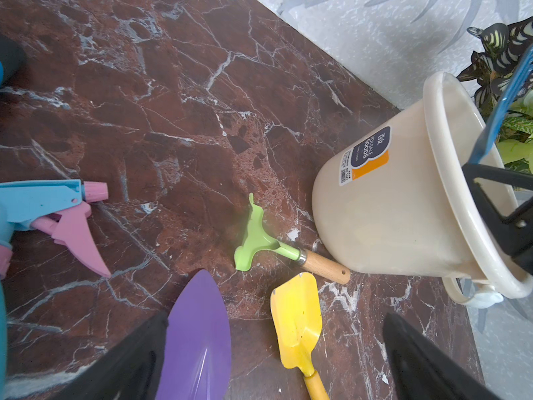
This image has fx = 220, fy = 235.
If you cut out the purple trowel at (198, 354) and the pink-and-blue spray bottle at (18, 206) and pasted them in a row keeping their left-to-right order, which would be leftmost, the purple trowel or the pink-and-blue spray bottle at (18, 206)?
The pink-and-blue spray bottle

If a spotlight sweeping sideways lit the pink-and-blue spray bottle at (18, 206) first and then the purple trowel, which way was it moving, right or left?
Right

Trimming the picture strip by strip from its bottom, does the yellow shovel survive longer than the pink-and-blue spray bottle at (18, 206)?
No

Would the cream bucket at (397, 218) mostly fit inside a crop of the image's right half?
Yes

